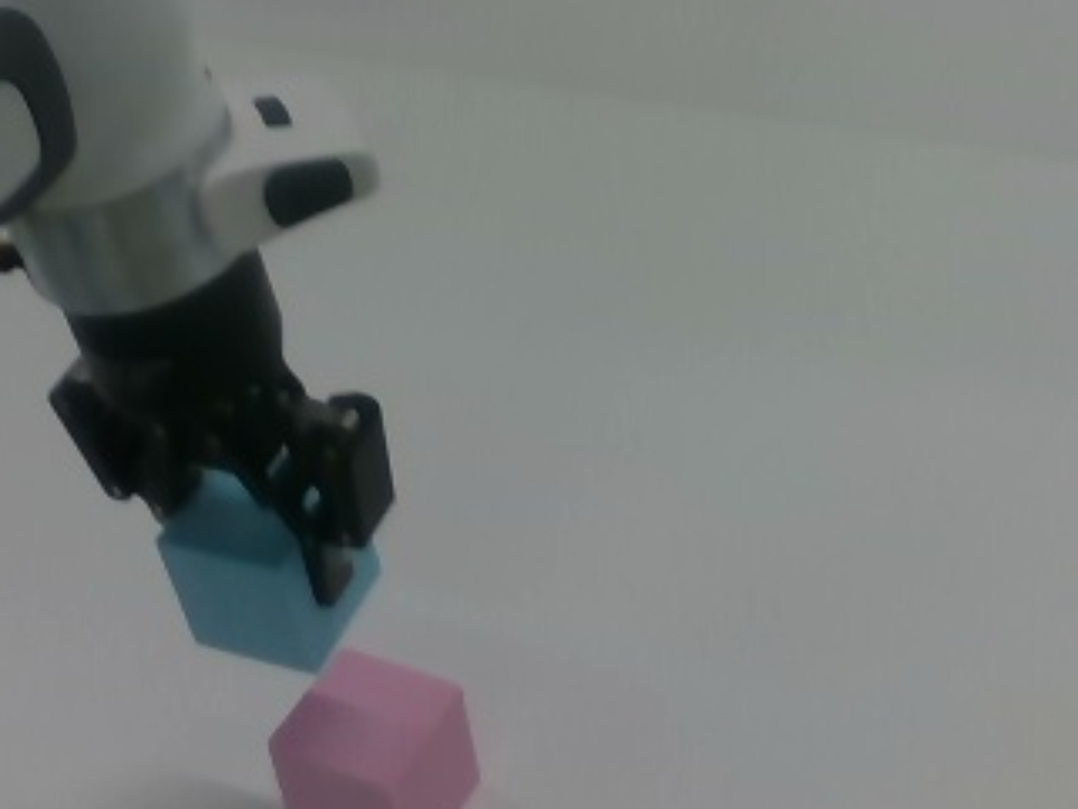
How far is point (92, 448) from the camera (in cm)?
81.3
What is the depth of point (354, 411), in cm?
75.3
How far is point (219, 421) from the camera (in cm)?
76.5
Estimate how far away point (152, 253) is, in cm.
68.9
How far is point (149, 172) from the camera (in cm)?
67.5
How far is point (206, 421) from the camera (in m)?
0.77
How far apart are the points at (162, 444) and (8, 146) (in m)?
0.19
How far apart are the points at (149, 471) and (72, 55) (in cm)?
21.9
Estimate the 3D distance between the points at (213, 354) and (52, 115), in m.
0.13
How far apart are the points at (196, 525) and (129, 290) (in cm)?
17.5
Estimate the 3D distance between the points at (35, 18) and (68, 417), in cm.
23.1
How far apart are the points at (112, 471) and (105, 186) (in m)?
0.19
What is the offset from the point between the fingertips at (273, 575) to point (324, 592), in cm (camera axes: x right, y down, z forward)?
2.3, 0.1, -2.8
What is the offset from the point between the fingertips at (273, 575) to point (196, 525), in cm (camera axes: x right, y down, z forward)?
-3.1, -2.1, -0.2
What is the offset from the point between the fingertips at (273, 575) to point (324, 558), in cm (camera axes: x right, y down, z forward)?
2.3, -1.4, -3.6
